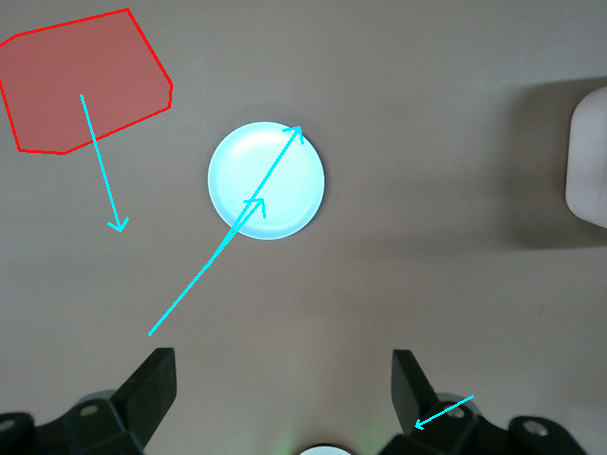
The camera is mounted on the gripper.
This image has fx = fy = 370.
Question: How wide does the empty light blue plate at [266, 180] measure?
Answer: ~18.5 cm

